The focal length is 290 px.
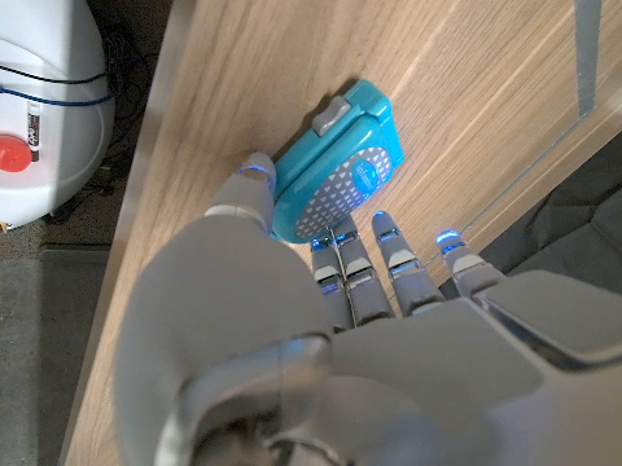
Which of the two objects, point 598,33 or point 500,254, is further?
point 500,254

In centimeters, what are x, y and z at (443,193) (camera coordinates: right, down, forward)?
(14.0, -3.8, 31.1)

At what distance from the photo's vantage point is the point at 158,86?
0.114 meters

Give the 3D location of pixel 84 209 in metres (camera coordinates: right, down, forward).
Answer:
(-0.814, -0.078, 1.010)

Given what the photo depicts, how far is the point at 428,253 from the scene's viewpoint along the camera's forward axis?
0.453 metres

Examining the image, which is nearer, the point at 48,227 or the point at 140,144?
the point at 140,144

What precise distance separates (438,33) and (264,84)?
0.319ft

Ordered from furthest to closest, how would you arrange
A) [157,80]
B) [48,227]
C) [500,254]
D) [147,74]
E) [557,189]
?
[48,227]
[147,74]
[500,254]
[557,189]
[157,80]

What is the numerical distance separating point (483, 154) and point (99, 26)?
0.845m

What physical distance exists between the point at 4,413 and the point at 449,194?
1.187 meters

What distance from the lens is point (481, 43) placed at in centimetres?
17.7

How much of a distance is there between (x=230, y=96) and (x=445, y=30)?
0.385 ft

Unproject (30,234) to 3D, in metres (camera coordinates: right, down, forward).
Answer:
(-0.984, 0.007, 0.974)

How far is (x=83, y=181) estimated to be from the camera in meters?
0.653

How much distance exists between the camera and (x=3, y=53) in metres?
0.448

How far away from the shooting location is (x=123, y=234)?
146 mm

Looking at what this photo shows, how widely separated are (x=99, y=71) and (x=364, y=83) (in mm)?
628

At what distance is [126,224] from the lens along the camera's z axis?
0.144 metres

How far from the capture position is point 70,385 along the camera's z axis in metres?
0.840

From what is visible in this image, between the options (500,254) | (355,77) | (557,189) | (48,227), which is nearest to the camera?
(355,77)

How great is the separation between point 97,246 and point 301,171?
1.329 m

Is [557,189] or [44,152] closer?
[44,152]

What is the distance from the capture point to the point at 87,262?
108.0 centimetres
